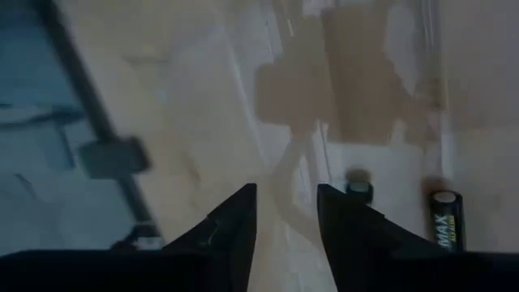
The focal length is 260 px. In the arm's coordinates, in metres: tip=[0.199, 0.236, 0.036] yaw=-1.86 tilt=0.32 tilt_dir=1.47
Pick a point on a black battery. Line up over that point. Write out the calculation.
Black battery: at (446, 221)
Where the gripper would land: (303, 154)
Error right in the image: about 0.072 m
Error up in the image: about -0.021 m
Image right, in the arm's axes = (cos(yaw), sin(yaw)) = (cos(-1.86), sin(-1.86)) = (-0.285, -0.958)
Image up, in the arm's axes = (-sin(yaw), cos(yaw)) = (0.958, -0.285)
Move = error right * image right + error up * image up = 0.072 * (-0.285, -0.958) + (-0.021) * (0.958, -0.285) = (-0.041, -0.063) m
Goal = tip + move = (0.199, 0.236) + (-0.041, -0.063) = (0.158, 0.173) m
Length of the move = sqrt((-0.041)^2 + (-0.063)^2) = 0.075 m
Lined up before moving (within 0.02 m)? 0.075 >= 0.02, so no
